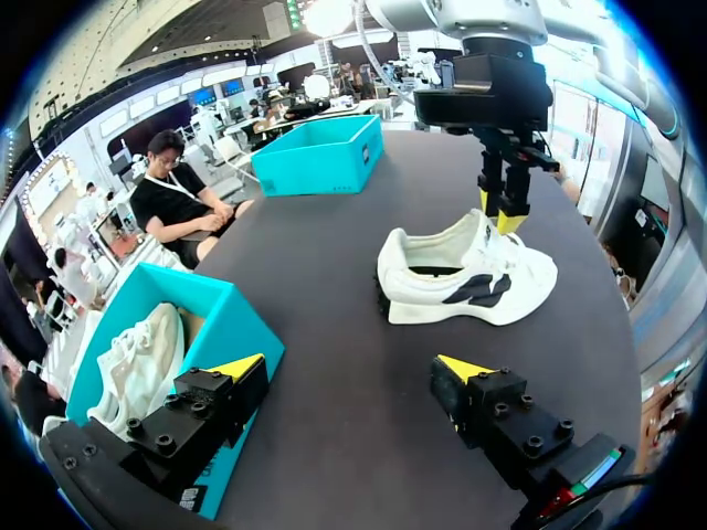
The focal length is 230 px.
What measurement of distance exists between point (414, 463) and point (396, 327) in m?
0.183

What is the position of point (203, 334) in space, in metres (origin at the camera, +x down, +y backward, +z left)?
(0.058, -0.178, 0.135)

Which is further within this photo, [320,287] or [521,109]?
[320,287]

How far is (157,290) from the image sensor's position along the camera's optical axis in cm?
33.4

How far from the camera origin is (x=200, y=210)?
43.09 inches

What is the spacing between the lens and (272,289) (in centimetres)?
39.3

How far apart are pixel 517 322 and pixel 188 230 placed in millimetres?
1300

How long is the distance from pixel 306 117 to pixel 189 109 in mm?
5474

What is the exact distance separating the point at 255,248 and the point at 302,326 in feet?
0.789

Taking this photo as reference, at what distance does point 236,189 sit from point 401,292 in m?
1.849

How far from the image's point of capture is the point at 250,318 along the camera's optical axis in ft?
0.787

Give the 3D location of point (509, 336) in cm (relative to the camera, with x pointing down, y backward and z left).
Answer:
(9.2, -26.2, -22.0)

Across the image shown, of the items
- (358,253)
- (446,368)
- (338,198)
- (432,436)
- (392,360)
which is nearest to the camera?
(446,368)

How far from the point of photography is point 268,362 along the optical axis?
0.275 metres

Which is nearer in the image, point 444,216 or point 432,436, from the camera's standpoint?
point 432,436

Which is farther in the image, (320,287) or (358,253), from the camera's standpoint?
(358,253)

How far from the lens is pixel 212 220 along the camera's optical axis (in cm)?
98.2

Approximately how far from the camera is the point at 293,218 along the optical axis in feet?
1.769

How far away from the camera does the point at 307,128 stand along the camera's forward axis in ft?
2.598

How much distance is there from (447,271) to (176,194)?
4.484 ft

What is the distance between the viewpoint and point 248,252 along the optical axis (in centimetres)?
48.1

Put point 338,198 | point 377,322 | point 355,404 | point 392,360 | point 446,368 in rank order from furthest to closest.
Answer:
point 338,198 > point 377,322 > point 392,360 > point 355,404 > point 446,368

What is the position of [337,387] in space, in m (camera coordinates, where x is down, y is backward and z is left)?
(0.145, -0.265, 0.017)
